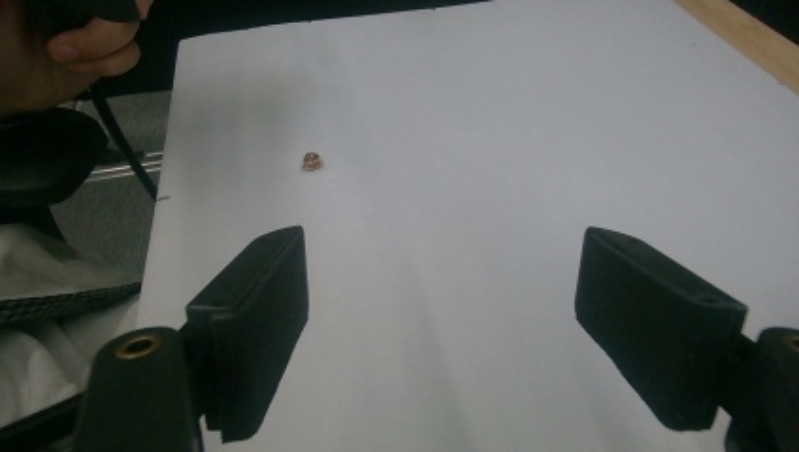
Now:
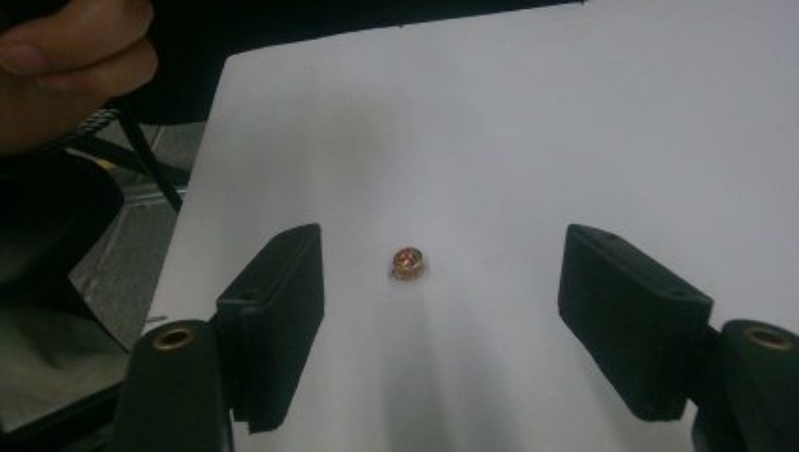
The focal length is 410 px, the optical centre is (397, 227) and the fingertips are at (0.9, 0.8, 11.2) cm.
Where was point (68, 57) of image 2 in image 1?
[91, 52]
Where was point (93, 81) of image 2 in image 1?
[103, 66]
